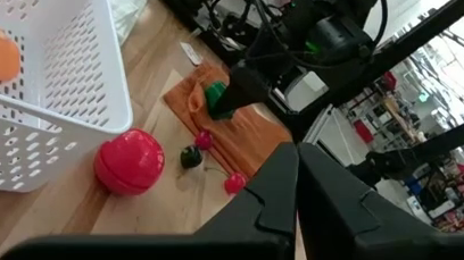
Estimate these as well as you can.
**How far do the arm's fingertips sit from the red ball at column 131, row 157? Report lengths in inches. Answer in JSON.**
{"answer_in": 8.7}

